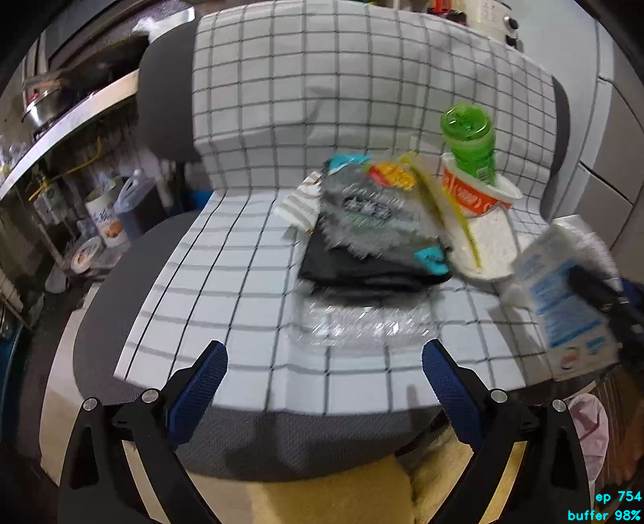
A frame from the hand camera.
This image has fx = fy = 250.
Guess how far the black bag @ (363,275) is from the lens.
about 0.190 m
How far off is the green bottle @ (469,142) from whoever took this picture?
about 0.209 m
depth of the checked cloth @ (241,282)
about 0.255 m
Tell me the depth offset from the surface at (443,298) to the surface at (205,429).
about -0.071 m
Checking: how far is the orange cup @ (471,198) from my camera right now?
about 0.290 m
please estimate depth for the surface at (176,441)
about 0.054 m
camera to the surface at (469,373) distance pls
about 0.078 m
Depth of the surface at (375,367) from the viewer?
about 0.182 m
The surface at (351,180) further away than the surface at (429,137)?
no
